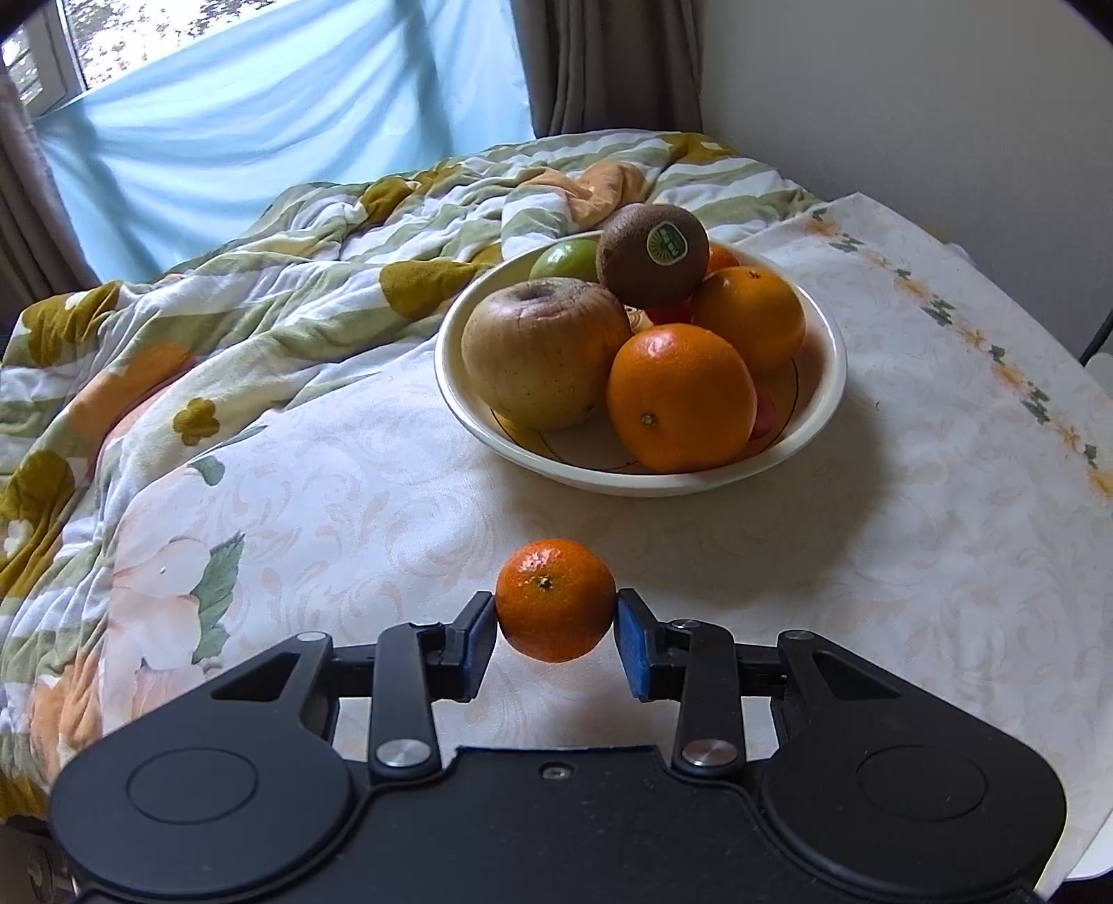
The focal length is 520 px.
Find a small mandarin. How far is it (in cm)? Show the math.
Pixel: (555, 599)
Opposite edges: (555, 539), (555, 663)
Size in pixels = 663 − 539 = 124 px
Actual size ≈ 3.4 cm
Depth = focal length × actual size ÷ size in pixels = 520 × 3.4 ÷ 124 = 14.3 cm
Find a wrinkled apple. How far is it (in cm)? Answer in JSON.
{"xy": [543, 352], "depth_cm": 18.7}
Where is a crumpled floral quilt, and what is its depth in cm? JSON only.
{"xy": [209, 334], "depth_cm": 63.7}
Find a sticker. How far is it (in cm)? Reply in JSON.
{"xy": [657, 252], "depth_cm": 19.8}
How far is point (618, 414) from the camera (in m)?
0.18
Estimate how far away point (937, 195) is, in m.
0.61
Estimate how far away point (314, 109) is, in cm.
94.3
